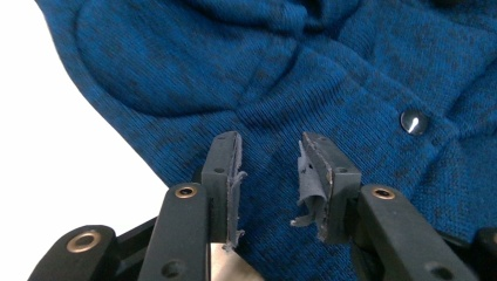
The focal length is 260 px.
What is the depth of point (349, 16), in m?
0.132
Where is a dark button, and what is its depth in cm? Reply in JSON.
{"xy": [413, 118], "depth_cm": 10.1}
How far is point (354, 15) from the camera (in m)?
0.131
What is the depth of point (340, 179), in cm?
7.1
